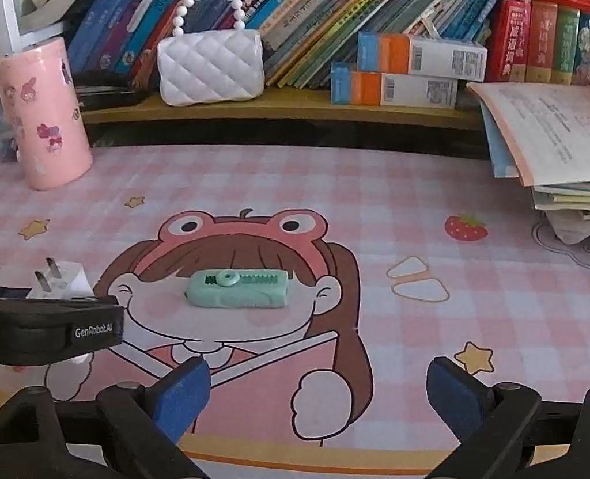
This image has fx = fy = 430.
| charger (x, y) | (59,282) |
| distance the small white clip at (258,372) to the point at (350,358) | no small white clip visible |
